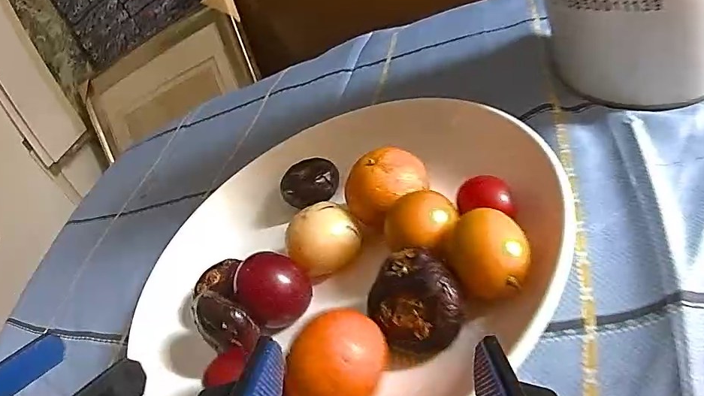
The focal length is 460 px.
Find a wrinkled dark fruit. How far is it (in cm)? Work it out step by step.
Pixel: (415, 300)
Endpoints: (394, 348), (440, 261)
Span in the image = sqrt((440 - 394)^2 + (348 - 261)^2) = 98 px
Real span ≈ 4.1 cm
Depth = focal length * real span / span in the image = 460 * 4.1 / 98 = 19.2 cm
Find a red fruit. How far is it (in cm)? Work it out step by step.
Pixel: (481, 191)
Endpoints: (458, 193), (512, 197)
Span in the image = sqrt((512 - 458)^2 + (197 - 193)^2) = 54 px
Real span ≈ 2.7 cm
Depth = focal length * real span / span in the image = 460 * 2.7 / 54 = 23.0 cm
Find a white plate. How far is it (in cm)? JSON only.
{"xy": [460, 140], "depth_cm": 27.6}
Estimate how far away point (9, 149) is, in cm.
106.0
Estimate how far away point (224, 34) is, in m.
1.068
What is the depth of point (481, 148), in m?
0.262
